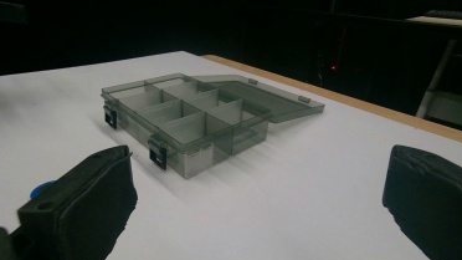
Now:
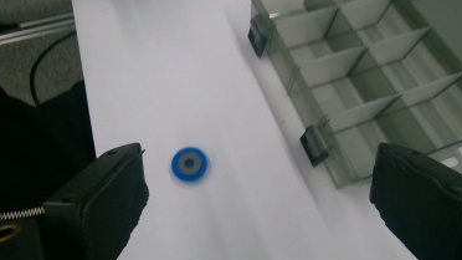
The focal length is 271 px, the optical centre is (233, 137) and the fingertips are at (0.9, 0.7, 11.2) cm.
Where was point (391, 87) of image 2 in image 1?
[198, 108]
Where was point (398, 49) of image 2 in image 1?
[199, 97]
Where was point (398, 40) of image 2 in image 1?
[200, 94]
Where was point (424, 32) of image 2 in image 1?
[215, 90]
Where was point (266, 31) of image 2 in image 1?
[113, 106]
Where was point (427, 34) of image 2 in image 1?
[219, 92]
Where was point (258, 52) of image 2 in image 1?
[114, 126]
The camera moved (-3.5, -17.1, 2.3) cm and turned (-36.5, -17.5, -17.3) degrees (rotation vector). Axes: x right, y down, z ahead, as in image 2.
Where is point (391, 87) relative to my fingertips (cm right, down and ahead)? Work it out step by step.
Same point in image 1: (198, 108)
Lens distortion: small
Corrected for the turn = (198, 108) rotated by (36.5, 17.5, 17.3) degrees = (334, -112)
Shift in y = -112 − 87 = -199 px
Pixels from centre = -112 − 137 = -249 px
Depth = (focal length × move down − pixels from centre × move ahead) ÷ shift = (271 × (-17.1) − (-249) × 2.3) ÷ (-199) = (-4634.1 − (-572.7)) ÷ (-199) = -4061.4 ÷ (-199) = 20.4 cm
Right of the camera ≈ 12.1 cm
Down from the camera ≈ -3.8 cm
From the fingertips = (right, down, depth) − fingertips = (12.1, -3.8, 20.4) − (0.9, 0.7, 11.2) = (11.2, -4.5, 9.2) cm
Is that point where the fingertips would close? no
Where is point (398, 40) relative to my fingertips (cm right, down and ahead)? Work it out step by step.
Same point in image 1: (200, 94)
Lens distortion: small
Corrected for the turn = (200, 94) rotated by (36.5, 17.5, 17.3) degrees = (346, -138)
Shift in y = -138 − 40 = -178 px
Pixels from centre = -138 − 137 = -275 px
Depth = (focal length × move down − pixels from centre × move ahead) ÷ shift = (271 × (-17.1) − (-275) × 2.3) ÷ (-178) = (-4634.1 − (-632.5)) ÷ (-178) = -4001.6 ÷ (-178) = 22.5 cm
Right of the camera ≈ 13.9 cm
Down from the camera ≈ -8.2 cm
From the fingertips = (right, down, depth) − fingertips = (13.9, -8.2, 22.5) − (0.9, 0.7, 11.2) = (13.0, -8.9, 11.3) cm
Is that point where the fingertips would close? no
